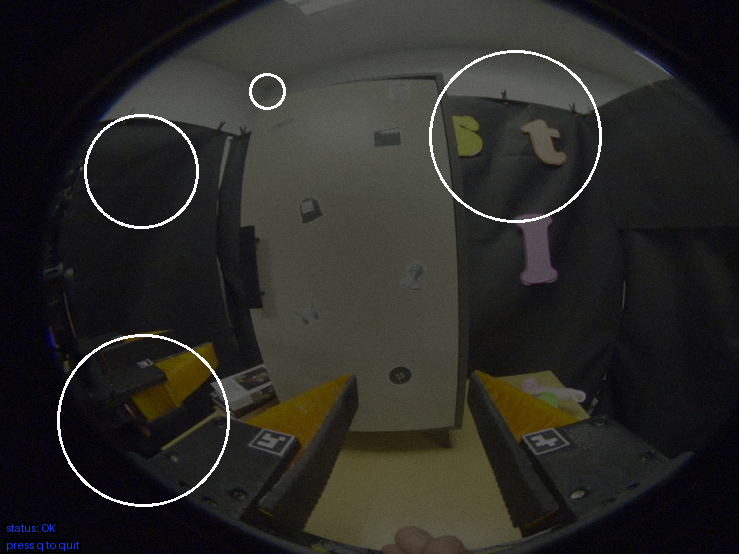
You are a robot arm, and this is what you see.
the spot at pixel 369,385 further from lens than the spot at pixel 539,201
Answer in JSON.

{"estimate": false}

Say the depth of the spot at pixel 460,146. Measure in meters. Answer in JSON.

{"estimate_m": 0.769}

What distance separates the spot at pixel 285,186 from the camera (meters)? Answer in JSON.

{"estimate_m": 0.329}

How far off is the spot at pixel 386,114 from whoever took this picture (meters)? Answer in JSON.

{"estimate_m": 0.299}

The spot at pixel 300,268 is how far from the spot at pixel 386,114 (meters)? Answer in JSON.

{"estimate_m": 0.293}

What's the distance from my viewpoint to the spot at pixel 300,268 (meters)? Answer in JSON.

{"estimate_m": 0.339}

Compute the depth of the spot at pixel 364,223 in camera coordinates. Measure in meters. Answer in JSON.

{"estimate_m": 0.323}

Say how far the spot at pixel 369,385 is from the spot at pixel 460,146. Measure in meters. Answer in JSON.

{"estimate_m": 0.928}

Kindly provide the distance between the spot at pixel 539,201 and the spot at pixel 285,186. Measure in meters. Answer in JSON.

{"estimate_m": 0.825}

